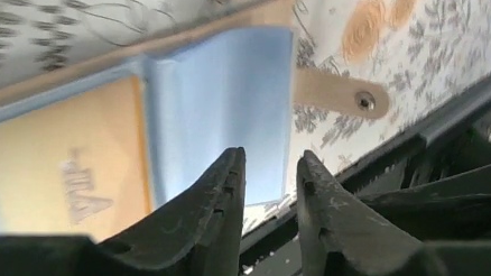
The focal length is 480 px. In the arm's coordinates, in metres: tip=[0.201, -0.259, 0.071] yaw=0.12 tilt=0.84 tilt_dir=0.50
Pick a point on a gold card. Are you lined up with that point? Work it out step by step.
Gold card: at (61, 158)
Where the gripper would land, going straight down: (169, 93)
Gap right in the picture ≈ -0.042 m
Gap up in the picture ≈ -0.010 m
Picture right, in the arm's axes = (cos(yaw), sin(yaw)) = (cos(0.12), sin(0.12)) = (0.993, 0.120)
Picture up, in the arm's axes = (-sin(yaw), cos(yaw)) = (-0.120, 0.993)
Move = gap right * picture right + gap up * picture up = -0.042 * (0.993, 0.120) + (-0.010) * (-0.120, 0.993) = (-0.041, -0.015) m
Goal = tip + move = (0.201, -0.259) + (-0.041, -0.015) = (0.160, -0.274) m
Length of the move = sqrt((-0.041)^2 + (-0.015)^2) = 0.044 m
Lined up (within 0.02 m)? 0.044 >= 0.02, so no
